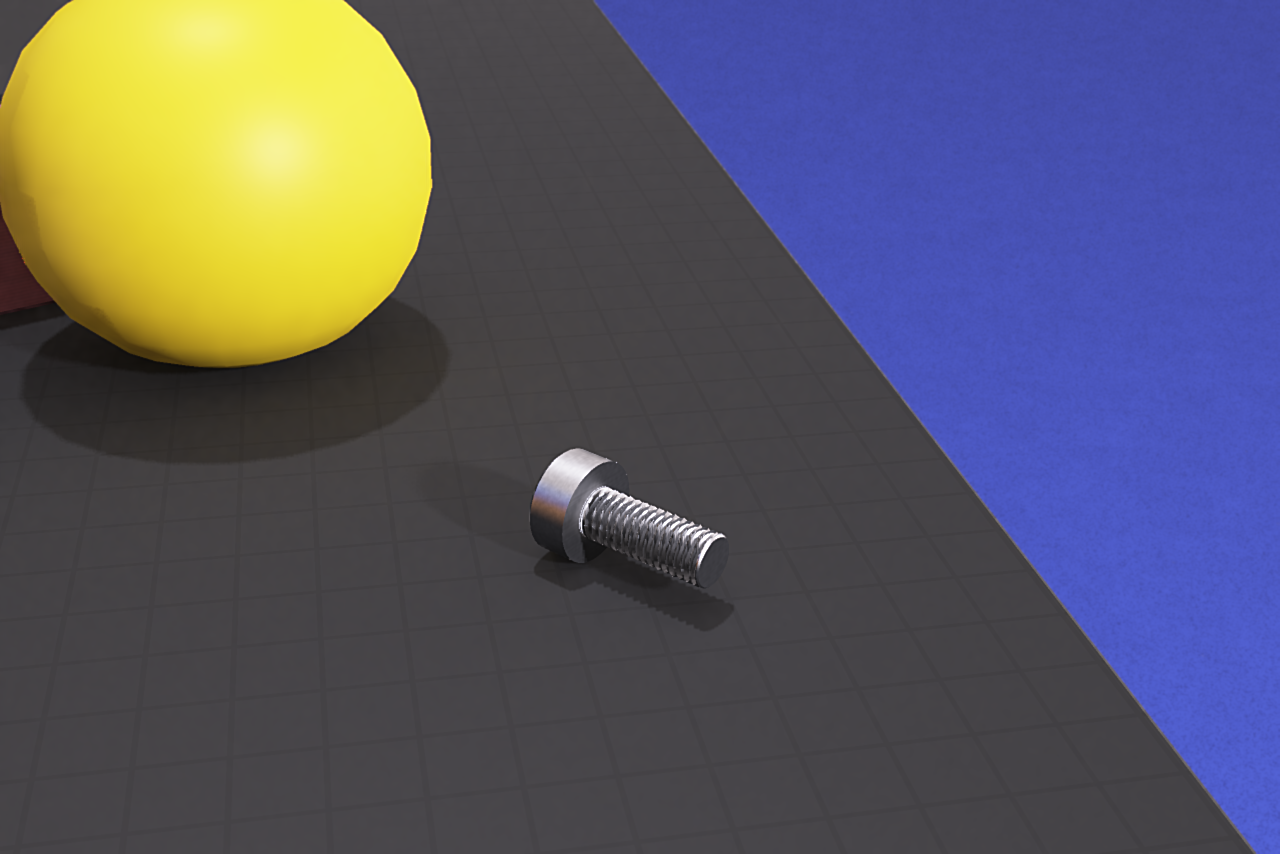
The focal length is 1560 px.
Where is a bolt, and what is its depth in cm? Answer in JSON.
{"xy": [605, 517], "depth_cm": 21.5}
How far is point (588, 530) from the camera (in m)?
0.217
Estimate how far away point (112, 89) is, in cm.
23.4
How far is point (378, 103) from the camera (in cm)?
25.1
